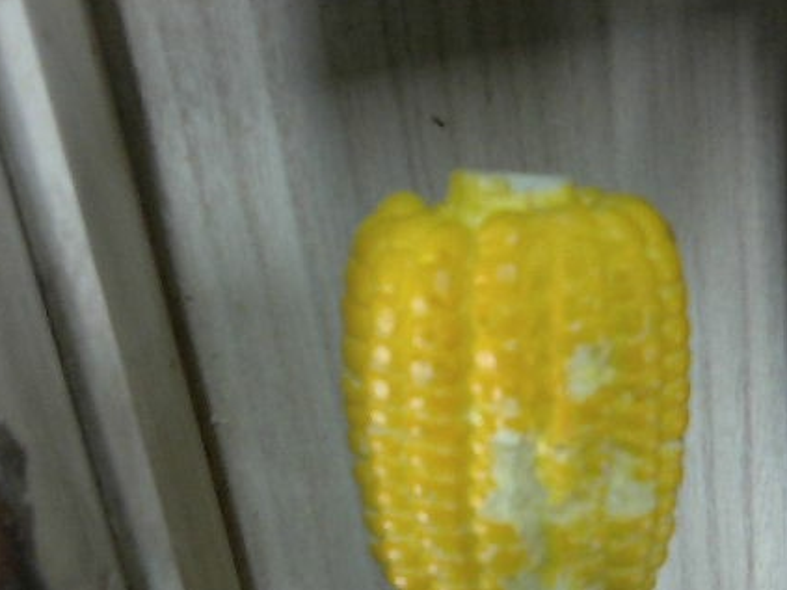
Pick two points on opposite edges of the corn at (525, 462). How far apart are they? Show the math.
True size ≈ 4.5 cm
Edge pixels: (356, 462), (680, 462)
Size in pixels = 680 - 356 = 324 px
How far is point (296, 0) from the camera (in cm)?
17.8
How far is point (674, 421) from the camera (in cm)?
11.9
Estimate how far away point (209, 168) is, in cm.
18.8
